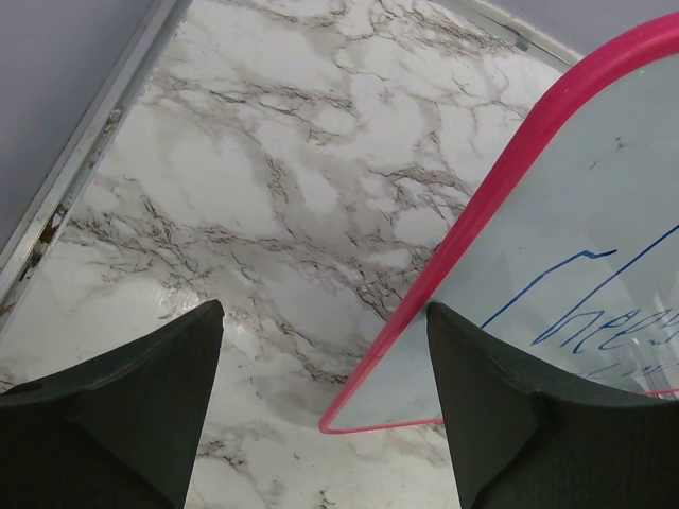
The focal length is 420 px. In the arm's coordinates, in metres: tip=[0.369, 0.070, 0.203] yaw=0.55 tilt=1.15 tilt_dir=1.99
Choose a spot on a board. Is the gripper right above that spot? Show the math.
Board: at (557, 260)
Spot straight below the gripper: (266, 342)
Gap right in the image ~ 0.070 m
Gap up in the image ~ 0.015 m
Image right, in the arm's axes = (cos(yaw), sin(yaw)) = (cos(0.55), sin(0.55)) = (0.853, 0.523)
Image up, in the arm's axes = (-sin(yaw), cos(yaw)) = (-0.523, 0.853)
Move = gap right * image right + gap up * image up = 0.070 * (0.853, 0.523) + 0.015 * (-0.523, 0.853) = (0.052, 0.049) m
Goal = tip + move = (0.369, 0.070) + (0.052, 0.049) = (0.421, 0.119) m
Distance to move = sqrt(0.052**2 + 0.049**2) = 0.071 m
Lined up (within 0.02 m)? 0.071 >= 0.02, so no
